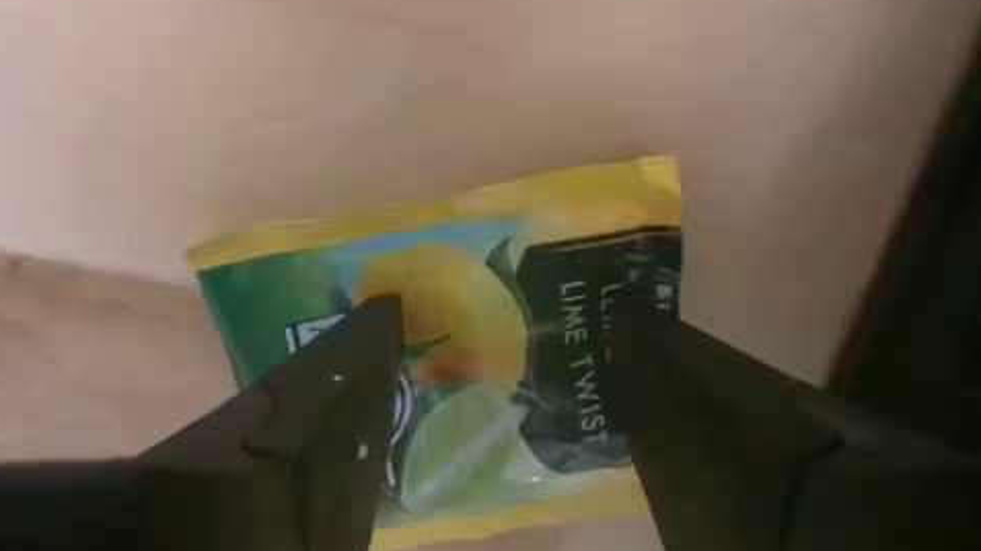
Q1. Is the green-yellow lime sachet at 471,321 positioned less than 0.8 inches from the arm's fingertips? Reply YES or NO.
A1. YES

